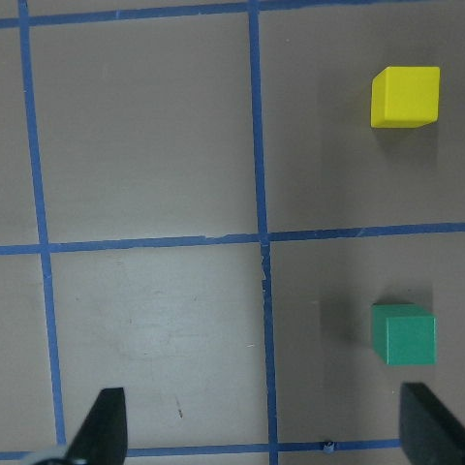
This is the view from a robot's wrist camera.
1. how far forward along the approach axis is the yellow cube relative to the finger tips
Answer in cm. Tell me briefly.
Estimated 28.0 cm.
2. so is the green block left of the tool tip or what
no
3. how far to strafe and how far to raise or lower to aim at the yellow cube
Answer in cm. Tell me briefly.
About 15.5 cm right and 16.0 cm up.
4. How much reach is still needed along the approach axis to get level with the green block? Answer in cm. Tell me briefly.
27.3 cm.
